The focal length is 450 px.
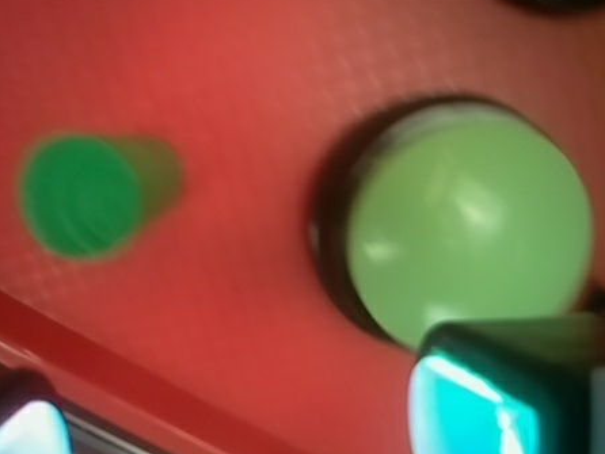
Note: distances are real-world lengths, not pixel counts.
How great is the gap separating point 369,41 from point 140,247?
4.25 inches

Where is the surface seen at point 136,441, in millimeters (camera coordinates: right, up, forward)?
(-66, -86, 169)

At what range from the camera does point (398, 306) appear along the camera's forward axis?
0.444 feet

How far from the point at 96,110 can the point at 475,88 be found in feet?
0.432

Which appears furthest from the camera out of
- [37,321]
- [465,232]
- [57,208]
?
[37,321]

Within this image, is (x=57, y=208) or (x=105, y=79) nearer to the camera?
(x=57, y=208)

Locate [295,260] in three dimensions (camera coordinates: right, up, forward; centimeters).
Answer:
(-0.3, -1.2, 16.4)

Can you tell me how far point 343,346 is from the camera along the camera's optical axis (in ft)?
0.564

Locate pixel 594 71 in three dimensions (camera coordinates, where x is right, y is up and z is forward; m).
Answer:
(0.103, 0.055, 0.164)

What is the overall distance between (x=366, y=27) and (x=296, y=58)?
0.084ft

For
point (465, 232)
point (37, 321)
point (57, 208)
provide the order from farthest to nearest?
1. point (37, 321)
2. point (465, 232)
3. point (57, 208)

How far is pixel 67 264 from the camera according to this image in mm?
157

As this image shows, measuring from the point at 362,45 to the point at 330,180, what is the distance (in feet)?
0.156

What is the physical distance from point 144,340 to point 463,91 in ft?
0.481

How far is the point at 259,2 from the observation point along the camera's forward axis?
149 mm

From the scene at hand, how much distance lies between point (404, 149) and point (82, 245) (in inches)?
3.49

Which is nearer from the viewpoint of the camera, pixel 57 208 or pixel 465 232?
pixel 57 208

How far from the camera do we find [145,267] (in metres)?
0.160

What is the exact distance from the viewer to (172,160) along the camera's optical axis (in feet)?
0.478

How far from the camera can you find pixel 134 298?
0.531 feet

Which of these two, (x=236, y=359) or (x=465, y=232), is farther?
(x=236, y=359)

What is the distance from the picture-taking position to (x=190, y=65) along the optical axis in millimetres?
150

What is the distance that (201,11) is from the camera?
0.148 m
